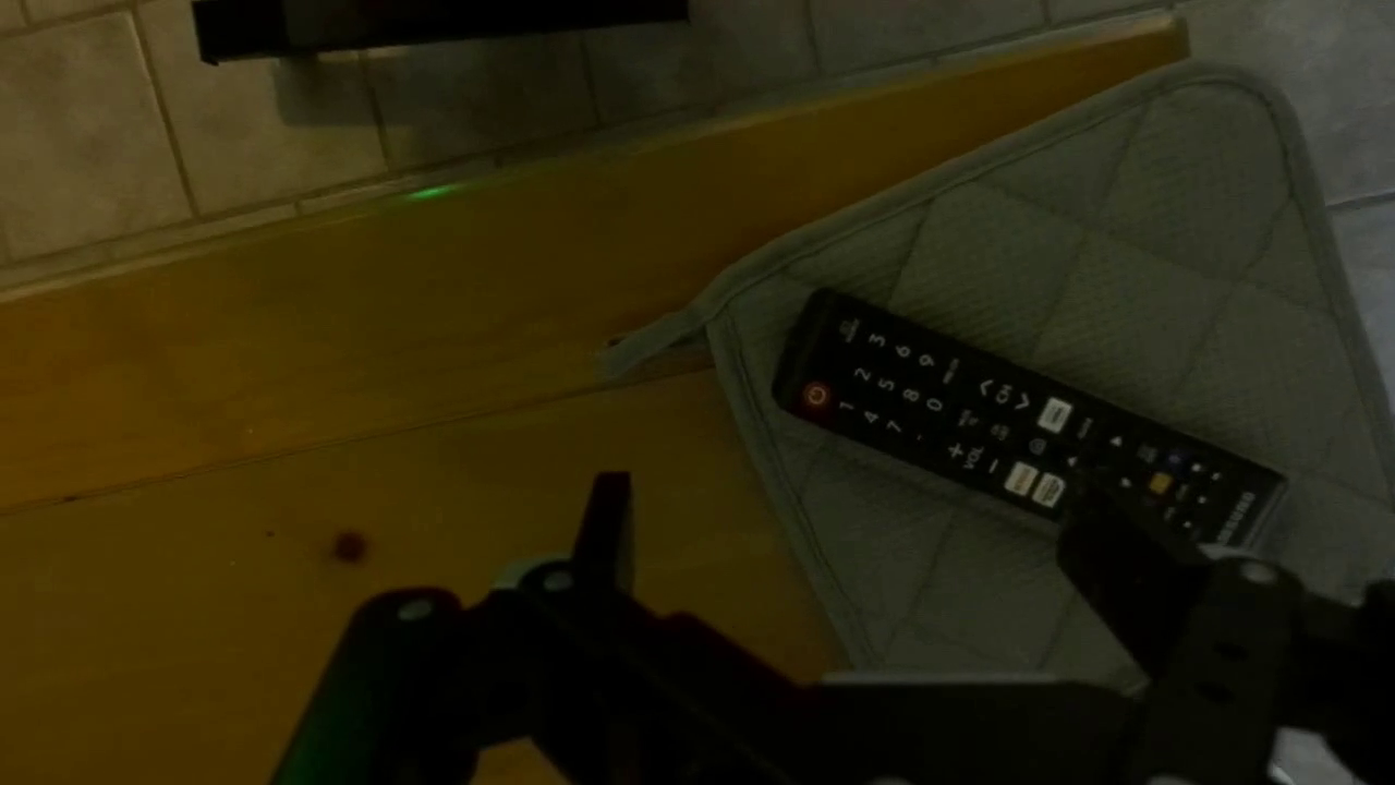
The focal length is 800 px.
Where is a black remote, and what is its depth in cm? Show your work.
Position in the image: (982, 402)
Edges: (785, 341), (1255, 535)
Apparent size = √((1255 − 785)² + (535 − 341)²) = 508 px
Actual size ≈ 17.3 cm
Depth = focal length × actual size ÷ apparent size = 800 × 17.3 ÷ 508 = 27.2 cm
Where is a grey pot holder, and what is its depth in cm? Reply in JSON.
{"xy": [1176, 250], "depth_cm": 28.4}
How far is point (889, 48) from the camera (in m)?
1.125
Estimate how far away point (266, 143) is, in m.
1.205
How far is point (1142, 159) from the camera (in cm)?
27.7
